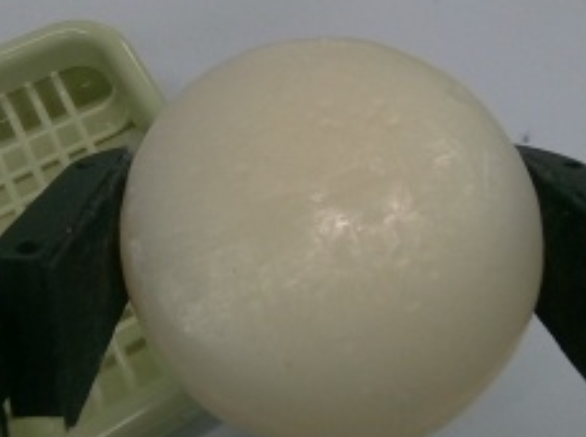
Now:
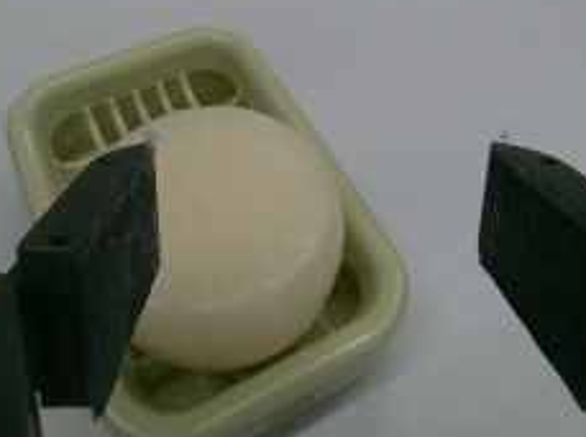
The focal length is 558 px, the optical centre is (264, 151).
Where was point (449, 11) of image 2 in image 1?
out of view
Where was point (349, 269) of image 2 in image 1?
hidden
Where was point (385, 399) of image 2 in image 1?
hidden
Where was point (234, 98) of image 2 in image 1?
[110, 96]
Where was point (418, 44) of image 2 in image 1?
[323, 21]
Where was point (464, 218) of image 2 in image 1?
hidden
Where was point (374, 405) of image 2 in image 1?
hidden
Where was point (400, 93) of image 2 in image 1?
hidden
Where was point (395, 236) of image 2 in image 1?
hidden
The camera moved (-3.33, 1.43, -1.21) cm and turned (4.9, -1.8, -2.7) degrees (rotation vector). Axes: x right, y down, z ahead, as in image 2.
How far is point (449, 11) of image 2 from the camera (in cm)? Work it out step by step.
Match in image 1: out of view, so can't triangulate
Depth by eye ≈ 25.1 cm
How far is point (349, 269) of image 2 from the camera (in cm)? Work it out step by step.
Match in image 1: hidden, so can't triangulate
Depth by eye ≈ 15.9 cm
